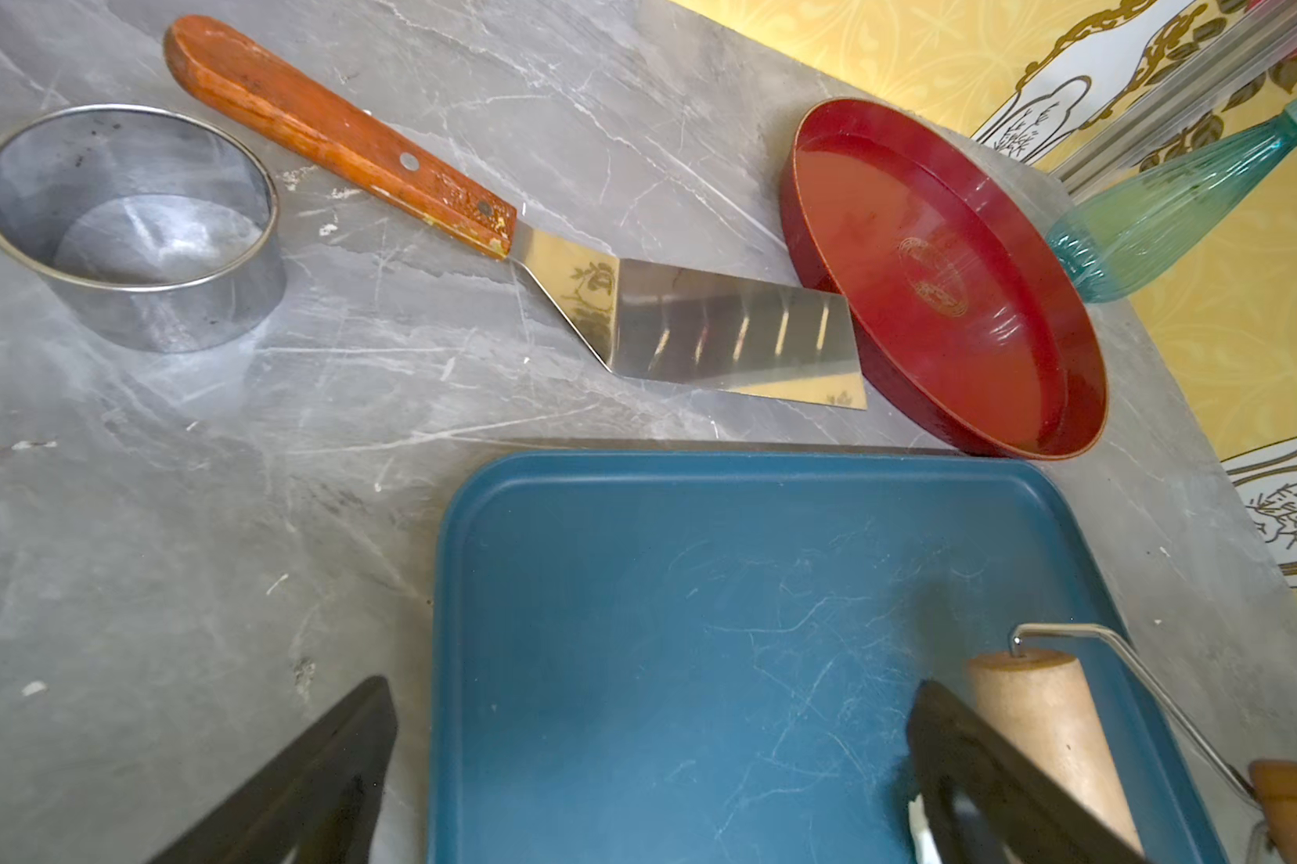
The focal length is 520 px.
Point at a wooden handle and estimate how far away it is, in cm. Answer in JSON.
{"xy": [228, 71], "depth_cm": 16.6}
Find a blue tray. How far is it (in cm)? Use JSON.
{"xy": [698, 619], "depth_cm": 21.5}
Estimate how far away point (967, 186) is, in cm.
48.0
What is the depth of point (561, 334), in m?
0.250
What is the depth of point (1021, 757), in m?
0.075
